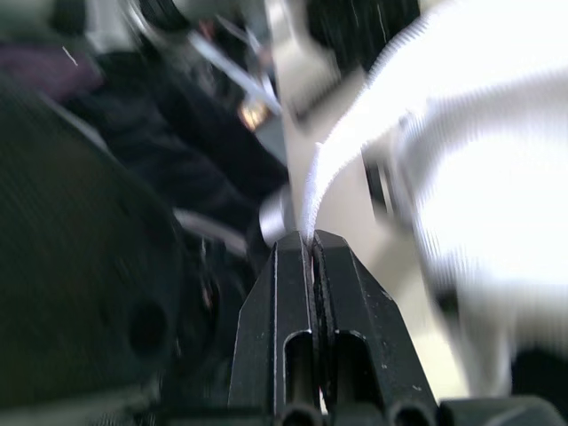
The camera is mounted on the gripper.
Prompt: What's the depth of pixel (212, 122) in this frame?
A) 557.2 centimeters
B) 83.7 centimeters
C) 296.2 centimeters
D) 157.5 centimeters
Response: B) 83.7 centimeters

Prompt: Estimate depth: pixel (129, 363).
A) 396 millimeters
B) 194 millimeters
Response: B) 194 millimeters

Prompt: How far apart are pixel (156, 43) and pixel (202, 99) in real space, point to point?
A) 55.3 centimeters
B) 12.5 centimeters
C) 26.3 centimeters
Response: A) 55.3 centimeters

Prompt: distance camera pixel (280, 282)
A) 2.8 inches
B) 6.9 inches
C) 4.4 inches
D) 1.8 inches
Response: A) 2.8 inches

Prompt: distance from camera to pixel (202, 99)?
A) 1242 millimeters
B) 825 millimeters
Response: B) 825 millimeters

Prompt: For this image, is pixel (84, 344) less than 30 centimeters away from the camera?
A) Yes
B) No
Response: A) Yes

